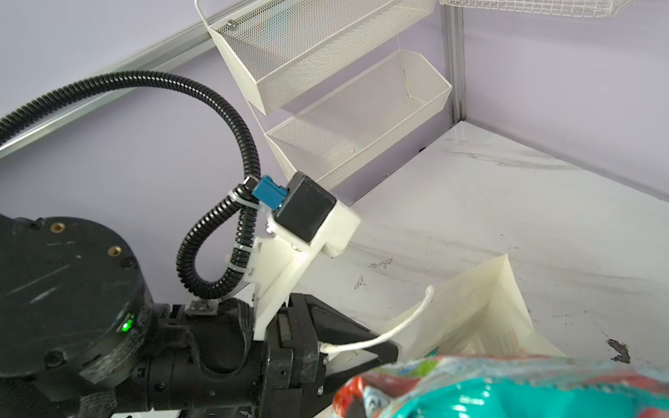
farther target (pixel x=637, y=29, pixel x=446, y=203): pixel x=446, y=203
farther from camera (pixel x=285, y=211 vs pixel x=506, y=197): pixel x=506, y=197
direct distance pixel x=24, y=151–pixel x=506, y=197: 75.8 cm
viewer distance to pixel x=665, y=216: 48.2 cm
